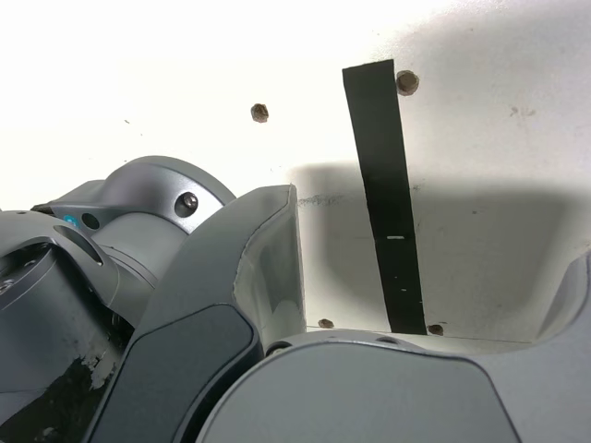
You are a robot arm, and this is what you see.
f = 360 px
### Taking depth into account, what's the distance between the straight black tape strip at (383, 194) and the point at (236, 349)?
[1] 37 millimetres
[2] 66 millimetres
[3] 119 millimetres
[3] 119 millimetres

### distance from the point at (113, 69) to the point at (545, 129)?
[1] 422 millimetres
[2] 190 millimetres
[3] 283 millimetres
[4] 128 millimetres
[2] 190 millimetres

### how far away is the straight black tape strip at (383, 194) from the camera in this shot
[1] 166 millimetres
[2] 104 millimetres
[1] 166 millimetres

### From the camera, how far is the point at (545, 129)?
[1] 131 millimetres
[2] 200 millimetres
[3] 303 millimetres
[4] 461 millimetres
[1] 131 millimetres

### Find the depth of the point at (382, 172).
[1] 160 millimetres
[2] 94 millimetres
[1] 160 millimetres

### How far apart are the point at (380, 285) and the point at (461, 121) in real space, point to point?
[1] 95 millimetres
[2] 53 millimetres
[1] 95 millimetres

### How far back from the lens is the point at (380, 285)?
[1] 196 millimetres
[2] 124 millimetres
[1] 196 millimetres

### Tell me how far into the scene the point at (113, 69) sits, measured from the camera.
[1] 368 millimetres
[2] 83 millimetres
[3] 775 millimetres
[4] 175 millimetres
[4] 175 millimetres

